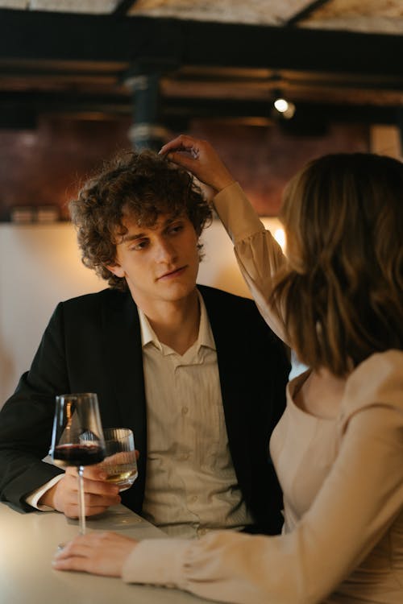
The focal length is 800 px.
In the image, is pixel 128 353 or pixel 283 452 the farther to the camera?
pixel 128 353

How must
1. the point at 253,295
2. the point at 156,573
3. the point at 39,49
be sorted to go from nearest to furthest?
the point at 156,573 → the point at 253,295 → the point at 39,49

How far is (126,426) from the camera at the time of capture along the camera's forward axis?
2.15m

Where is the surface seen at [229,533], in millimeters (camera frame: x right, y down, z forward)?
(46, 382, 1326)

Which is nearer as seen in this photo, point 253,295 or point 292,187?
point 292,187

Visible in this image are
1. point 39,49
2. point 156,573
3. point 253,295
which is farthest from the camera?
point 39,49

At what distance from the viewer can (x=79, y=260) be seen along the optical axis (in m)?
6.11

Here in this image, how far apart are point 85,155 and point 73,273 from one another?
8.83 ft

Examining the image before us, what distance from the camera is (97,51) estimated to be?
5.84 metres

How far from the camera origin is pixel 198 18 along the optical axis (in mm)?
6086

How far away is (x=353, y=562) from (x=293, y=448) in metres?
0.25

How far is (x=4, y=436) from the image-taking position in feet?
7.12

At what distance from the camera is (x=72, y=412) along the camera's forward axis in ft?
5.16

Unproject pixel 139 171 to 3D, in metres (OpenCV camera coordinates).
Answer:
(-0.18, -0.38, 2.37)

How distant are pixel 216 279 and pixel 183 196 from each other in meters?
3.66

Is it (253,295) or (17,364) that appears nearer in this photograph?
(253,295)

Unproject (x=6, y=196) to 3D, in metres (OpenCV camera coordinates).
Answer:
(-1.97, -1.08, 8.16)

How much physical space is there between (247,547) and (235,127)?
26.5 feet

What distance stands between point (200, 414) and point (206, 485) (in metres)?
0.19

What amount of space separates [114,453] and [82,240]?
0.87 meters

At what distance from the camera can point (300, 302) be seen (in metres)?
1.41

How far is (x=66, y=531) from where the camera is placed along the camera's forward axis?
1833 millimetres

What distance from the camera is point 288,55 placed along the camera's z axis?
627 centimetres
